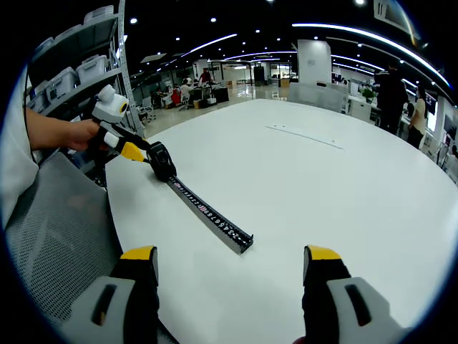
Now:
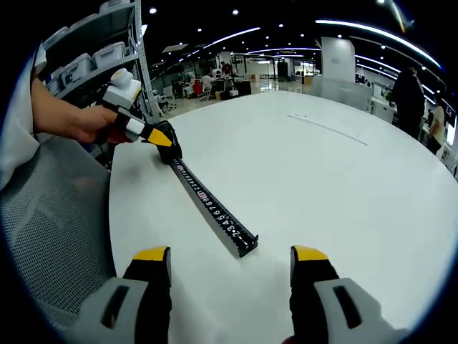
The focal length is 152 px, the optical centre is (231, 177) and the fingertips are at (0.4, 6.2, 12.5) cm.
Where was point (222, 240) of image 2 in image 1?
[224, 241]
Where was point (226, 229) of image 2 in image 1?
[227, 233]
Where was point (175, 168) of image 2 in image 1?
[173, 185]
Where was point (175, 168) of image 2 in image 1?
[173, 186]
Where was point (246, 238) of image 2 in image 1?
[244, 238]
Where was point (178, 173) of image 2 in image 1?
[177, 190]
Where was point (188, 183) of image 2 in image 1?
[188, 199]
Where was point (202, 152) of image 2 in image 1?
[193, 165]
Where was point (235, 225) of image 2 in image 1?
[234, 229]
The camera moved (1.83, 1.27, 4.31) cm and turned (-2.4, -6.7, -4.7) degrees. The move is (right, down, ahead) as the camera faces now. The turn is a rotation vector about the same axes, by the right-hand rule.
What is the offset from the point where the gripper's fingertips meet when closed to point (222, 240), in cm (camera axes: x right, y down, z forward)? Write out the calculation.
Match in image 1: (224, 241)
Lens distortion: small
Without the rotation = (224, 241) rotated by (2.4, 6.7, 4.7) degrees = (237, 234)
Shift in x = 237 - 222 = 15 px
Pixels from centre = 237 - 231 = 6 px
Depth = (focal length × move right - pixels from centre × move ahead) / shift = (152 × 1.83 - 6 × 4.31) / 15 = (278.16 - 25.86) / 15 = 252.3 / 15 = 16.8 cm
Right of the camera ≈ -1.1 cm
Down from the camera ≈ 7.4 cm
Offset = (right, down, depth) - fingertips = (-1.1, 7.4, 16.8) - (0.4, 6.2, 12.5) = (-1.5, 1.2, 4.3) cm
Between the fingers? no
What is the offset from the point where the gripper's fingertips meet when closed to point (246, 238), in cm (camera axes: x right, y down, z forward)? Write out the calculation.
Match in image 1: (244, 238)
Lens distortion: small
Without the rotation = (244, 238) rotated by (2.4, 6.7, 4.7) degrees = (257, 233)
Shift in x = 257 - 246 = 11 px
Pixels from centre = 257 - 231 = 26 px
Depth = (focal length × move right - pixels from centre × move ahead) / shift = (152 × 1.83 - 26 × 4.31) / 11 = (278.16 - 112.06) / 11 = 166.1 / 11 = 15.1 cm
Right of the camera ≈ 1.6 cm
Down from the camera ≈ 6.5 cm
Offset = (right, down, depth) - fingertips = (1.6, 6.5, 15.1) - (0.4, 6.2, 12.5) = (1.2, 0.3, 2.6) cm
Between the fingers? no
